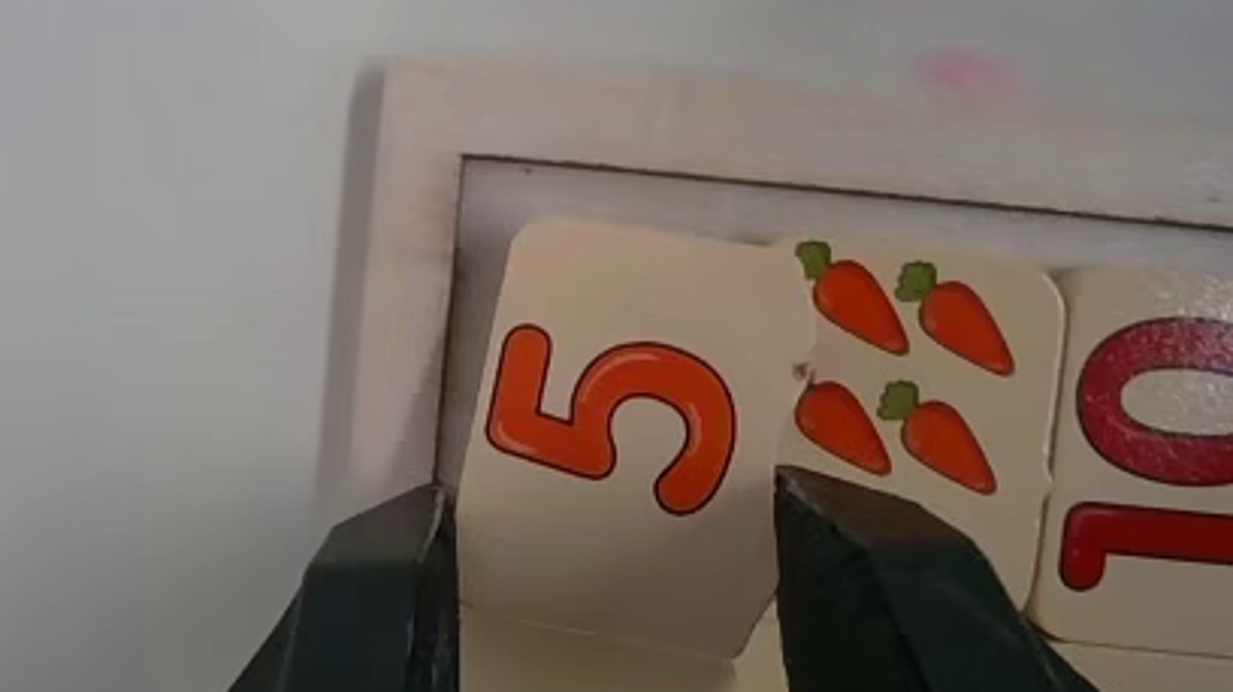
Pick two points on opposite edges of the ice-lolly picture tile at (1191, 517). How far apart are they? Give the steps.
True size ~ 3.5 cm
Edge pixels: (1179, 652), (1215, 279)
Size in the image = sqrt((1215 - 1179)**2 + (652 - 279)**2) = 375 px
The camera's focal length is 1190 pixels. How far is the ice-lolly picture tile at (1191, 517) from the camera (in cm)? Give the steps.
Depth = focal length * true size / size in the image = 1190 * 3.5 / 375 = 11.1 cm
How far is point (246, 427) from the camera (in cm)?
11.4
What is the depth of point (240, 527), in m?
0.115
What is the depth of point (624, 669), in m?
0.112
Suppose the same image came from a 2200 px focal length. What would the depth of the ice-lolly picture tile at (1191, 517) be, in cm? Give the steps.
Depth = focal length * true size / size in the image = 2200 * 3.5 / 375 = 20.5 cm
